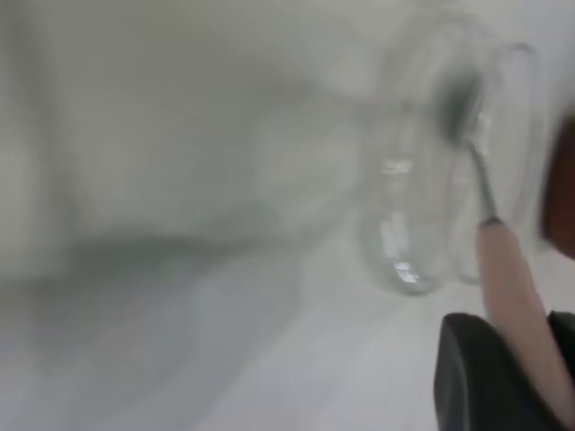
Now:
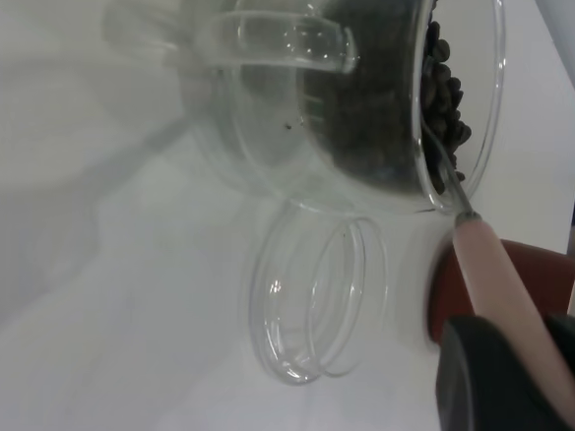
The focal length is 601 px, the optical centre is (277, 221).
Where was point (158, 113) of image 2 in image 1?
out of view
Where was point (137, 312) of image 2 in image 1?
[206, 144]
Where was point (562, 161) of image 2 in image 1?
out of view
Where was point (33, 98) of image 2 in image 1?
out of view
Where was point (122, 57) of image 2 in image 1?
out of view
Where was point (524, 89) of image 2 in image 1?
out of view
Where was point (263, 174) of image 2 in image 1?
out of view
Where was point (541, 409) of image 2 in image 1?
on the gripper
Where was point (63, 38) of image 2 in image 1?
out of view
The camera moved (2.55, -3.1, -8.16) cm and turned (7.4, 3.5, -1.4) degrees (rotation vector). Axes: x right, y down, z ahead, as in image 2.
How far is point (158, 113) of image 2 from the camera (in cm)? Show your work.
Match in image 1: out of view, so can't triangulate
Depth: about 19.9 cm
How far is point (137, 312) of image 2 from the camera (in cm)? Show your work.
Match in image 1: (206, 144)
Lens distortion: small
Without the rotation = (206, 144) rotated by (-7.4, -3.5, 1.4) degrees = (170, 220)
Disparity in y = 220 - 312 = -92 px
Pixels from centre = 220 - 221 = -1 px
Depth = (focal length * move down - pixels from centre * move ahead) / disparity = (601 * (-3.1) - (-1) * (-8.16)) / (-92) = (-1863.1 - 8.16) / (-92) = -1871.26 / (-92) = 20.3 cm
